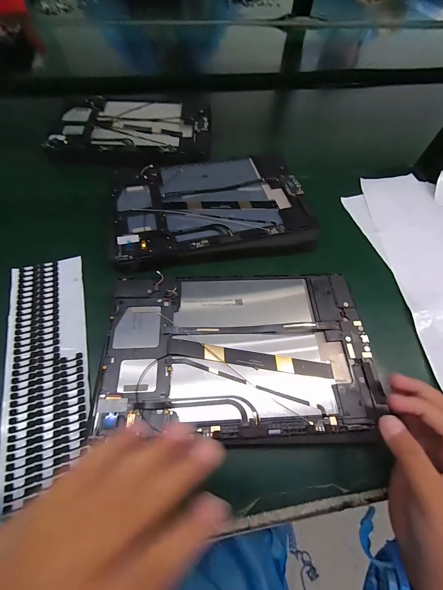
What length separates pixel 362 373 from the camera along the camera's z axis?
0.233 metres

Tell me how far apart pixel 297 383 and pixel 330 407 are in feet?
0.101

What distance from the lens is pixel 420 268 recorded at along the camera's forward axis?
323 millimetres

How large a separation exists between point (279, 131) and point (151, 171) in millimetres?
786

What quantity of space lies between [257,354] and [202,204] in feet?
0.651

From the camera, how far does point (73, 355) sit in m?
0.256

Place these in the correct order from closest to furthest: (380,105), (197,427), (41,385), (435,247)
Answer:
1. (197,427)
2. (41,385)
3. (435,247)
4. (380,105)

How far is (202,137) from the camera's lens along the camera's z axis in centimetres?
41.7

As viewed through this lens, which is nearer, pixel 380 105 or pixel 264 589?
pixel 264 589

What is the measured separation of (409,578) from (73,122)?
0.637 metres

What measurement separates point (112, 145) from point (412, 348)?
0.473 meters

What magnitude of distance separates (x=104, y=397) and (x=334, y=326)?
0.705 ft

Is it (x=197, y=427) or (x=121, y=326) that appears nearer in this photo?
(x=197, y=427)

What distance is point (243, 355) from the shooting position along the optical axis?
0.238 meters

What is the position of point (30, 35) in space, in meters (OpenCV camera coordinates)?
(-0.521, -0.710, 0.721)

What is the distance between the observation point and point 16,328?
265mm

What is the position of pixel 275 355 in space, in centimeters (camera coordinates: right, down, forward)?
(4.9, 5.5, 24.0)

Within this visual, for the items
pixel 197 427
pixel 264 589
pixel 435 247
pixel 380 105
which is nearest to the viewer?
pixel 197 427

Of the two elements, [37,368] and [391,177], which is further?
[391,177]

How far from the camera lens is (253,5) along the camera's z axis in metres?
0.773

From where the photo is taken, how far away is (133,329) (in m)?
0.247

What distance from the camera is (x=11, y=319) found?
270 mm

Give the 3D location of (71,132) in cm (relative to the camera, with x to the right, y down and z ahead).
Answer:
(-23.0, -25.0, 40.5)
